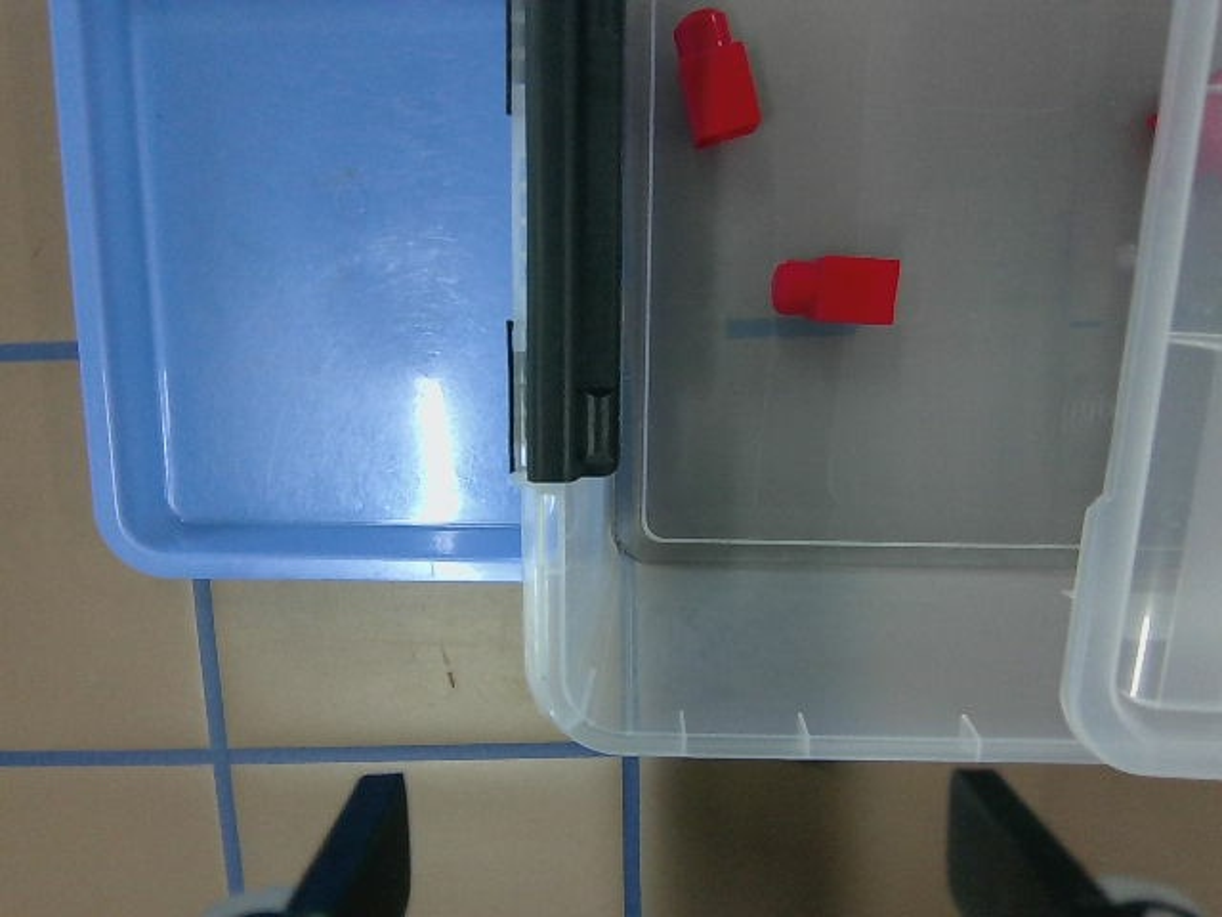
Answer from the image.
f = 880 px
Is a right pan the correct fix for the blue tray at (287, 167) being off-centre?
Answer:
no
Which half, top or bottom, does the red block at (837, 291) occupy after the frame is given a three-quarter turn anticlockwise?
Answer:
bottom
